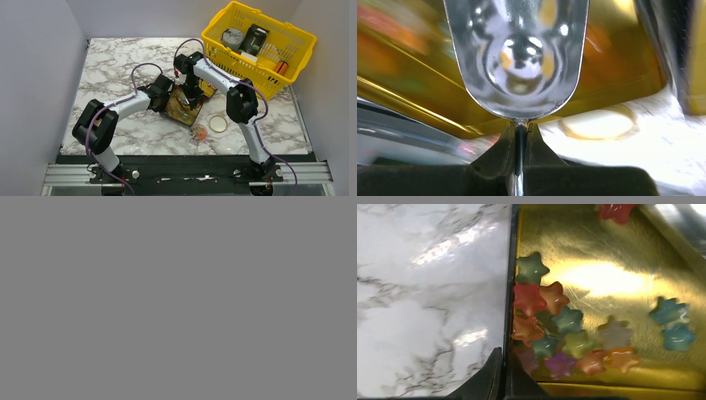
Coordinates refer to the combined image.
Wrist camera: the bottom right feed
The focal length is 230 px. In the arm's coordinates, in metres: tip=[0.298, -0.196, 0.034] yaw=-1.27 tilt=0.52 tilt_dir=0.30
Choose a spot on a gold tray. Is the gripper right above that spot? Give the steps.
Gold tray: pixel (594, 285)
Spot straight below the gripper: (510, 345)
Error right in the image ≈ 0.055 m
Error up in the image ≈ 0.045 m
Image right, in the arm's axes = (cos(yaw), sin(yaw)) = (cos(-1.27), sin(-1.27)) = (0.296, -0.955)
Image up, in the arm's axes = (-sin(yaw), cos(yaw)) = (0.955, 0.296)
Move = error right · image right + error up · image up = 0.055 · (0.296, -0.955) + 0.045 · (0.955, 0.296) = (0.059, -0.039) m
Goal = tip + move = (0.298, -0.196) + (0.059, -0.039) = (0.357, -0.235) m
Length of the move = √(0.059² + (-0.039)²) = 0.071 m
Lined up (within 0.02 m)? 0.071 ≥ 0.02, so no
